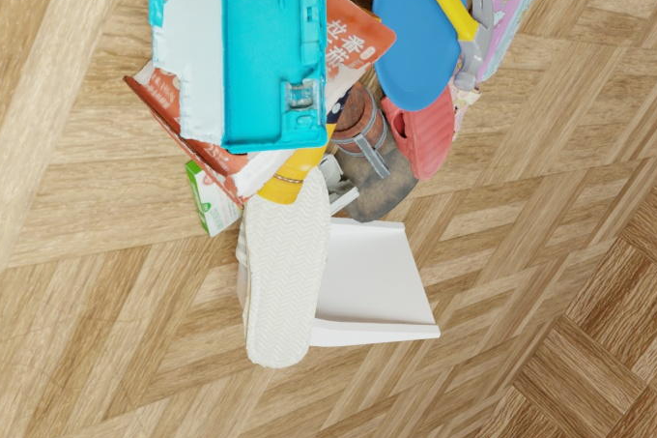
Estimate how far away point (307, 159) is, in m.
0.952
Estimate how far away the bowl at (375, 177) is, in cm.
126.5
